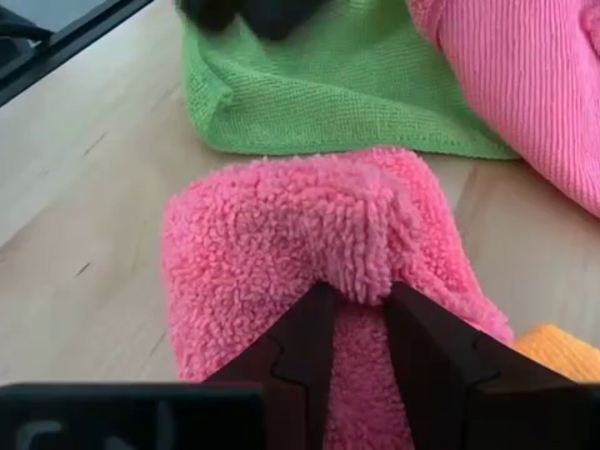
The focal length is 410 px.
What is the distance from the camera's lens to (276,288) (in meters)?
0.103

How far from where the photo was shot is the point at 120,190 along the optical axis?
16.5cm

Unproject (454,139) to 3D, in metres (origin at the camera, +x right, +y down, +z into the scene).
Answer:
(0.068, -0.038, 0.174)

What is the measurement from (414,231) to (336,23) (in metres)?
0.136

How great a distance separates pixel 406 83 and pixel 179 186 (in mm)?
111

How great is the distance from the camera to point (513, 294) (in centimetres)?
14.3

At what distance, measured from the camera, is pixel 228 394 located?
3.5 cm

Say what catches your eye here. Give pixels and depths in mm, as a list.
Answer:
- pink fluffy microfiber towel (306, 238): 103 mm

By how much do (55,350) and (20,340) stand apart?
0.47 inches

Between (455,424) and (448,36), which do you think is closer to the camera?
(455,424)

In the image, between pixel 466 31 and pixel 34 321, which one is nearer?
pixel 34 321

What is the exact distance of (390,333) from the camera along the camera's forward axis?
0.098 m

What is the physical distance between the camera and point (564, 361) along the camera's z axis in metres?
0.105

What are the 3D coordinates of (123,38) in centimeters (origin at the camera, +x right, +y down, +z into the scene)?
(-9.1, -9.7, 21.6)

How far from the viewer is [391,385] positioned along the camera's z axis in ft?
0.314

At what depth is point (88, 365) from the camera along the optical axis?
12.9 centimetres

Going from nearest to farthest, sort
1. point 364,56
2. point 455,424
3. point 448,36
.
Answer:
point 455,424
point 448,36
point 364,56

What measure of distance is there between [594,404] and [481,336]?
3.7 centimetres
